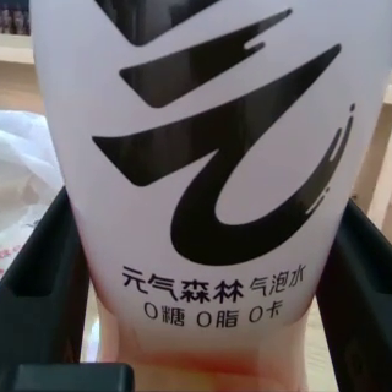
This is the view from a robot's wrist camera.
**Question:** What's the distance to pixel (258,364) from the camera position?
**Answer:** approximately 9 cm

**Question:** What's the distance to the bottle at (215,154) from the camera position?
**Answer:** approximately 6 cm

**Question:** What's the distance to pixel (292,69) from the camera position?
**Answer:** approximately 6 cm

